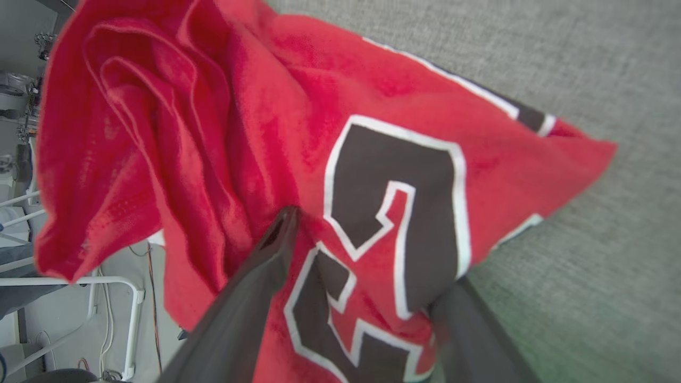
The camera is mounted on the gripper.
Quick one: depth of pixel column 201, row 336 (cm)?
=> ~5.8 cm.
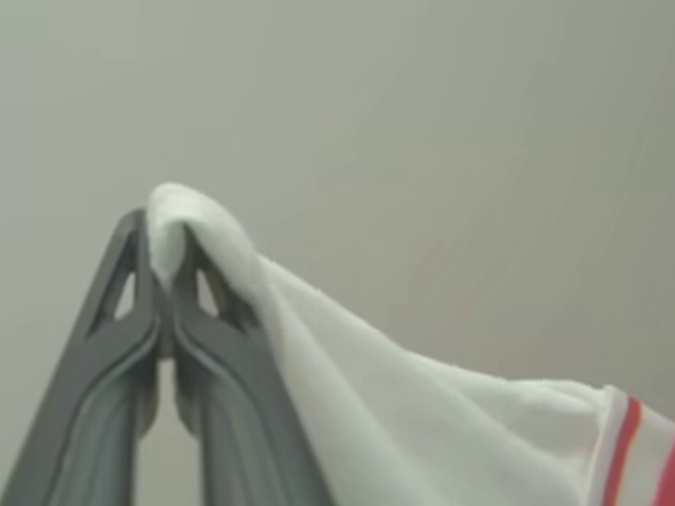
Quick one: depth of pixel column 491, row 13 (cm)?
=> ~46.5 cm.
